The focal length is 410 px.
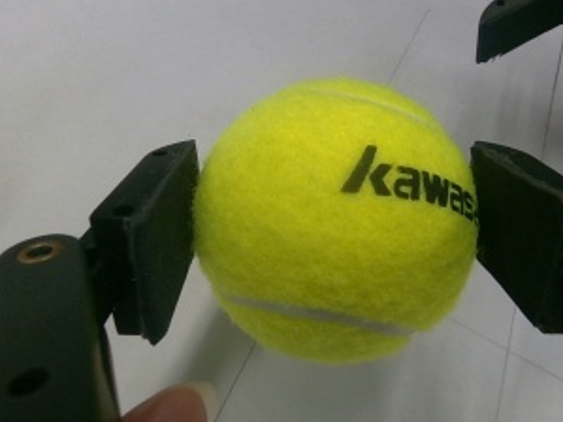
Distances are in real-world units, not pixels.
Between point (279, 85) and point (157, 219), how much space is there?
0.468 ft

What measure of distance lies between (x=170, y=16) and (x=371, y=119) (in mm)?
179

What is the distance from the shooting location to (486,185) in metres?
0.087

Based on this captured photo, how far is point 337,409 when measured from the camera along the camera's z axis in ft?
0.455

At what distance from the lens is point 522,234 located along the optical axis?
0.077m

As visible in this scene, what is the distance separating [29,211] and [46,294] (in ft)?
0.338

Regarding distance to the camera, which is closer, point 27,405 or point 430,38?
point 27,405

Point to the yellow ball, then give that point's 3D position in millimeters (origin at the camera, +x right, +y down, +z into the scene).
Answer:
[336, 217], at (9, 1, 63)

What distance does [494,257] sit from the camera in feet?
0.282

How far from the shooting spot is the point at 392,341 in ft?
0.250

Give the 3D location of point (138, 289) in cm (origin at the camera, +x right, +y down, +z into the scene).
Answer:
(-2.5, 1.4, 7.4)

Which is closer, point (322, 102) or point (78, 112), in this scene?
point (322, 102)

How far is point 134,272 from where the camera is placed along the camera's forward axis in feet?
0.240

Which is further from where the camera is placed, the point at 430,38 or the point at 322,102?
the point at 430,38

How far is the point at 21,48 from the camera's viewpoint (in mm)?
182

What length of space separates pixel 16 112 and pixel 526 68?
28.0cm

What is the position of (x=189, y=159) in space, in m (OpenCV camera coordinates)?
(-0.021, -0.012, 0.097)

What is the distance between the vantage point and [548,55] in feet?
0.858
